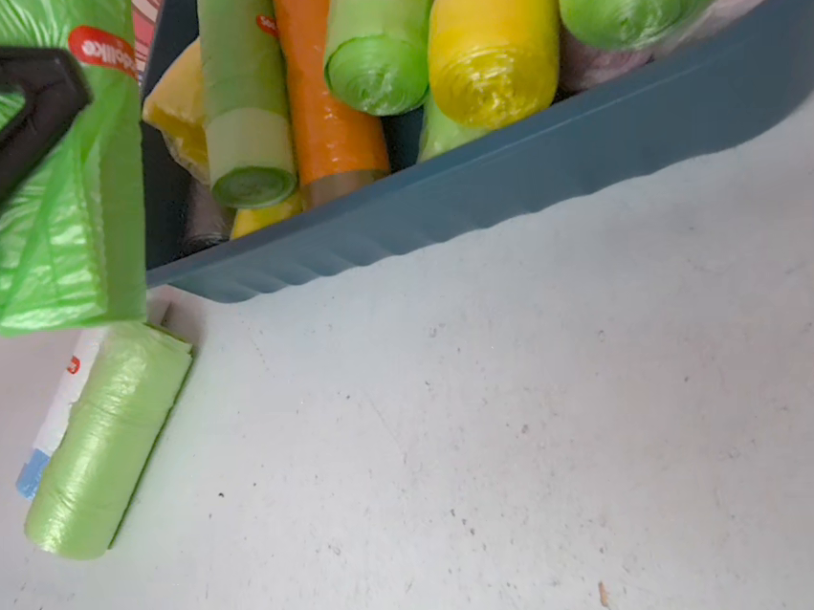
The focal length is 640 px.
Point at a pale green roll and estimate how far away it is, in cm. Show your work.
Pixel: (139, 371)
Edges: (58, 554), (157, 329)
Size in pixels = √((157 - 58)² + (554 - 329)²) = 246 px
Real size ≈ 13.6 cm
Depth = focal length · real size / size in pixels = 640 · 13.6 / 246 = 35.4 cm
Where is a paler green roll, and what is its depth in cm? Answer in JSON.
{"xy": [375, 12], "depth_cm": 25.3}
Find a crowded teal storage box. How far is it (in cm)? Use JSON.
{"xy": [693, 103], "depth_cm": 19.4}
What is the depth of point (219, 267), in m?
0.307
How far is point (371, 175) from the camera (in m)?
0.298
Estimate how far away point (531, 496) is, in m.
0.245
